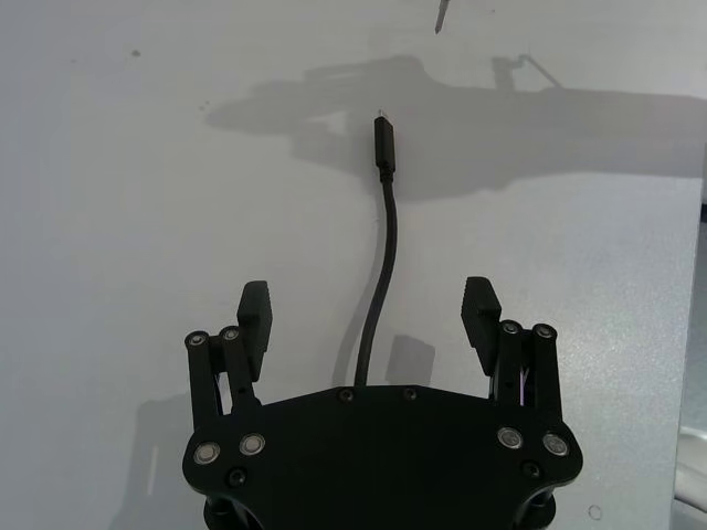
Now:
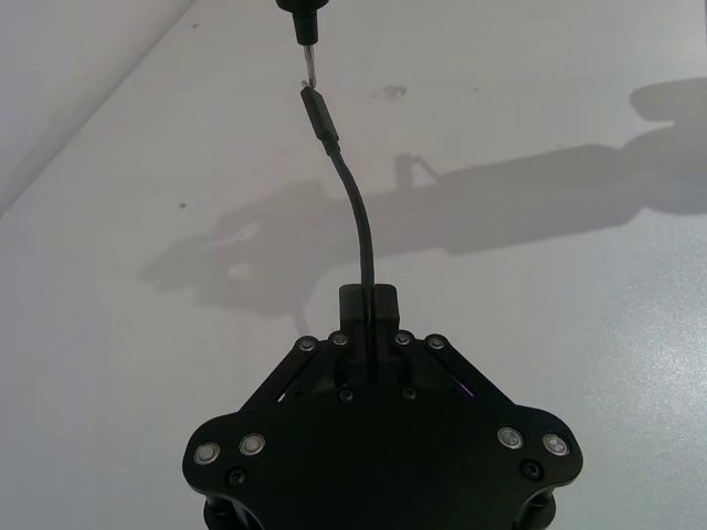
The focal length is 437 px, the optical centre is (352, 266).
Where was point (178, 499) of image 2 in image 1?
[105, 376]
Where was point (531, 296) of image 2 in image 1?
[529, 235]
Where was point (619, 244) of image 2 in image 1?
[621, 203]
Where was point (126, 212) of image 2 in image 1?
[78, 50]
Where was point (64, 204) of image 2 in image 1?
out of view
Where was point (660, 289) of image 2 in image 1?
[651, 253]
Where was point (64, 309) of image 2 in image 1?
out of view
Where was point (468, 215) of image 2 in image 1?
[478, 142]
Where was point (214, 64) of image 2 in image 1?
out of view
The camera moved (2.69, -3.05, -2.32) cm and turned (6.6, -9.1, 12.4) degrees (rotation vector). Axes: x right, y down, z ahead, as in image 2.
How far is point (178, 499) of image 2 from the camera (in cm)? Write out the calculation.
Match in image 1: (105, 376)
Lens distortion: small
With the camera's turn undone = (105, 376) rotated by (-6.6, 9.1, -12.4) degrees = (214, 464)
Shift in x = 214 - 178 = 36 px
Pixels from centre = 214 - 352 = -138 px
Depth = (focal length · move right - pixels from centre · move ahead) / shift = (437 · 2.69 - (-138) · (-2.32)) / 36 = (1175.53 - 320.16) / 36 = 855.37 / 36 = 23.8 cm
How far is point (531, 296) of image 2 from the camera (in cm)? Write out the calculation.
Match in image 1: (529, 235)
Lens distortion: small
With the camera's turn undone = (529, 235) rotated by (-6.6, 9.1, -12.4) degrees = (608, 237)
Shift in x = 608 - 531 = 77 px
Pixels from centre = 608 - 352 = 256 px
Depth = (focal length · move right - pixels from centre · move ahead) / shift = (437 · 2.69 - 256 · (-2.32)) / 77 = (1175.53 - (-593.92)) / 77 = 1769.45 / 77 = 23.0 cm
